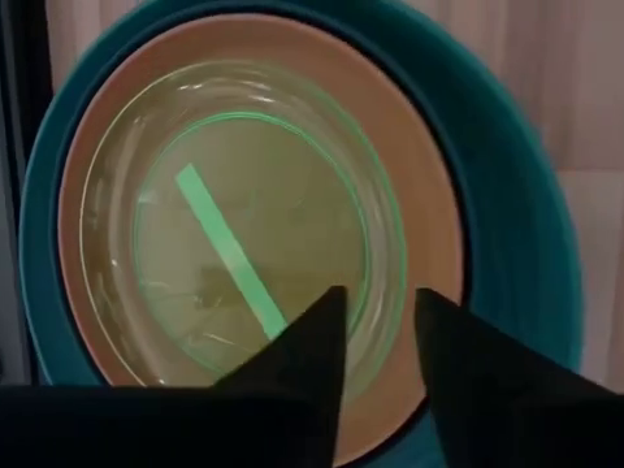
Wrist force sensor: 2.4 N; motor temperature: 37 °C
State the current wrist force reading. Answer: The wrist force reading is 2.4 N.
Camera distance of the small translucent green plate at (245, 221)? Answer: Roughly 17.7 centimeters.
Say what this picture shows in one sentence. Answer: A close view from above shows dark gripper fingers over a nested stack of round teal, orange-pink and translucent yellow-green dishes on a wood-look surface.
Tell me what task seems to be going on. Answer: The gripper seems to be stacking or unstacking round dishes, though a still photo doesn't show which.
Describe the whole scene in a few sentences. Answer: A see-through yellow-green dish with a bright green strip across it sits inside an orange-pink round dish, which in turn sits in a larger teal one. They rest on a light wood-look surface, with a dark object along the left edge. Two dark gripper fingers reach in from the bottom of the view.
